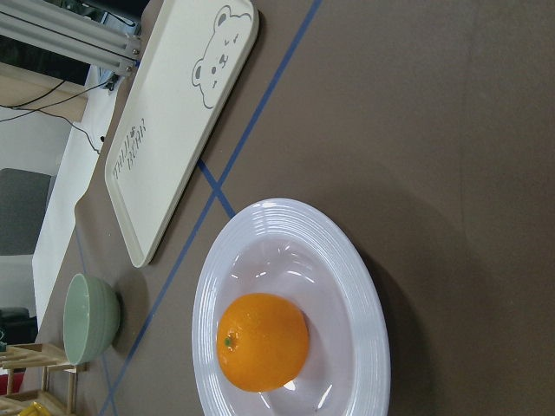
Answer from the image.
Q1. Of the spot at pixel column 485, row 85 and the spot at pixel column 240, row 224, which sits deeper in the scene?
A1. the spot at pixel column 240, row 224

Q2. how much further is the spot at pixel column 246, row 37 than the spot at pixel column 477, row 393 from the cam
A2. 19.8 cm

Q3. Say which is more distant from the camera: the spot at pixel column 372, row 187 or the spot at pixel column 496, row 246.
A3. the spot at pixel column 372, row 187

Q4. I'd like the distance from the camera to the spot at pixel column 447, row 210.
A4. 24.8 cm

